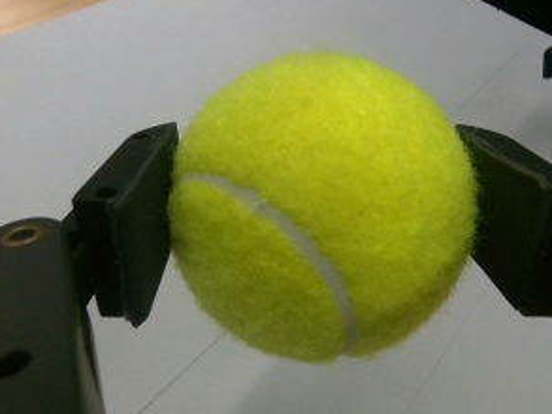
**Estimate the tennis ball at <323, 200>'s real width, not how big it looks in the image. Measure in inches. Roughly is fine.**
Best guess: 3 in.

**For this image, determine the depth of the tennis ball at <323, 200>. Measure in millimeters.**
It's 75 mm away.

